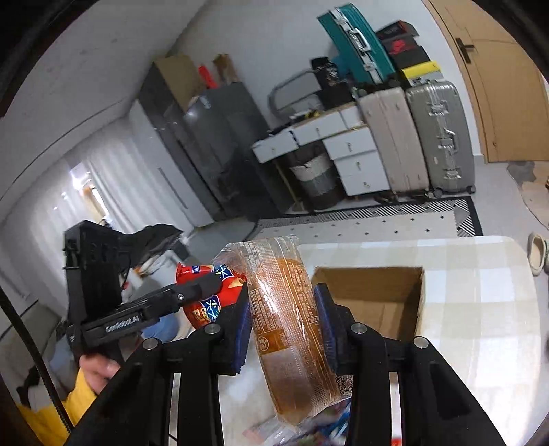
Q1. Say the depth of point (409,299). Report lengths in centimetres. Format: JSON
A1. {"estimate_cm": 31.3}

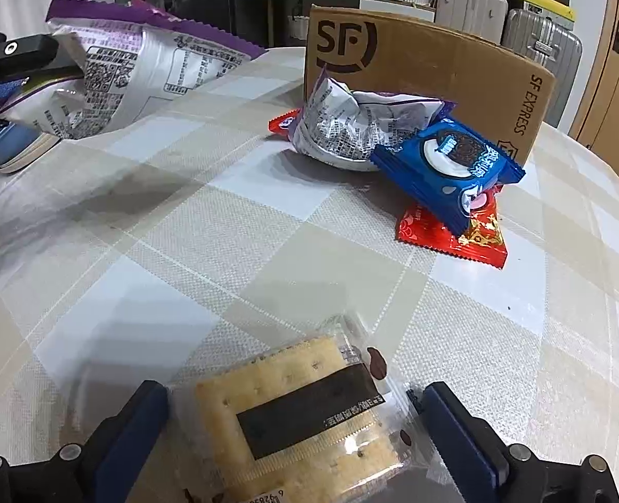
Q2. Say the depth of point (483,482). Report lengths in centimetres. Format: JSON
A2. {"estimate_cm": 5.6}

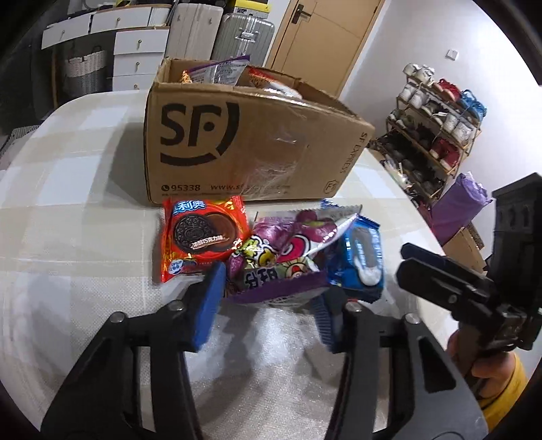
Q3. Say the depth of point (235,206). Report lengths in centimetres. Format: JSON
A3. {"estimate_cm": 15.7}

